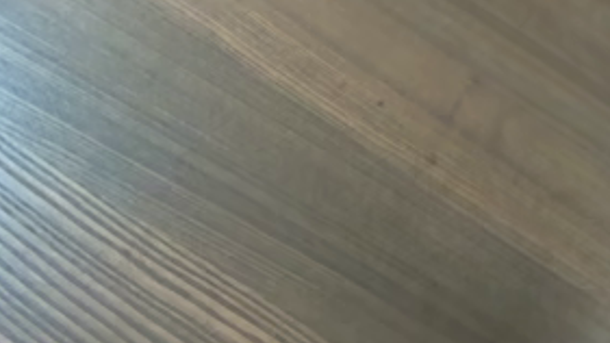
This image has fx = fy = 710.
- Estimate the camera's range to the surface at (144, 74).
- ~0.424 meters
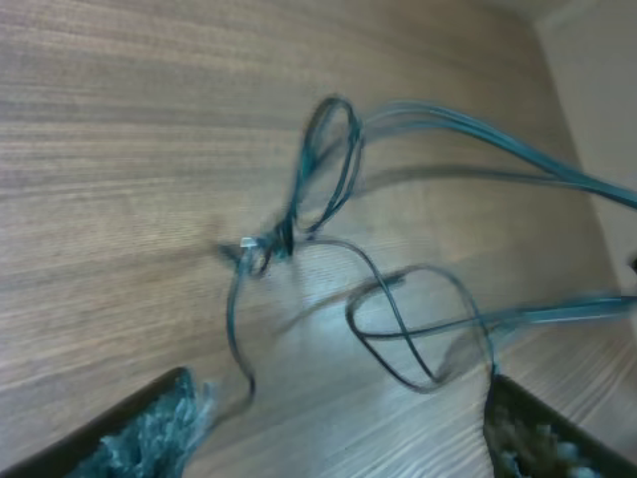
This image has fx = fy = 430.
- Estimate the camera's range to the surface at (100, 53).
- ~0.310 meters
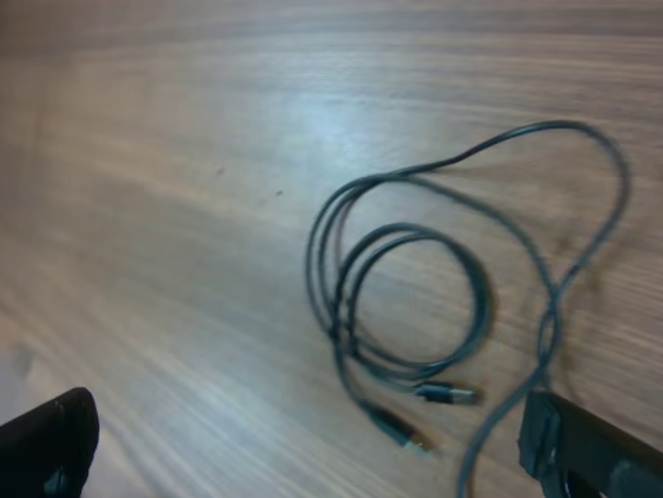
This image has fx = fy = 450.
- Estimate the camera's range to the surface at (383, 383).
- ~0.288 meters
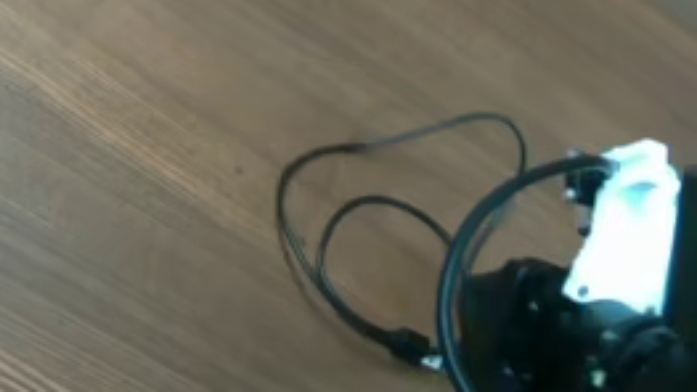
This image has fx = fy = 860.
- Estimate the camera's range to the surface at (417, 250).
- ~0.513 meters
